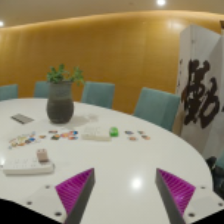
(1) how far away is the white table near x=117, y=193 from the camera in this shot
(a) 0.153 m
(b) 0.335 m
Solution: b
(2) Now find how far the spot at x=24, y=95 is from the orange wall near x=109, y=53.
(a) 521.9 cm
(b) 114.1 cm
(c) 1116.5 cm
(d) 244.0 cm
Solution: d
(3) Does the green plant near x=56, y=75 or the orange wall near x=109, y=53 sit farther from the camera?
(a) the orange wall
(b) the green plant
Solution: a
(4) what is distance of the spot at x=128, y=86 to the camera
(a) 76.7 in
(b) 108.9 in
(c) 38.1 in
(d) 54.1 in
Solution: b
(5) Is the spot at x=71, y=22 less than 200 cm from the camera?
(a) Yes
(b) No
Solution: b
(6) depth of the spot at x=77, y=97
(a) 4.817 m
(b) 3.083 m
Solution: b
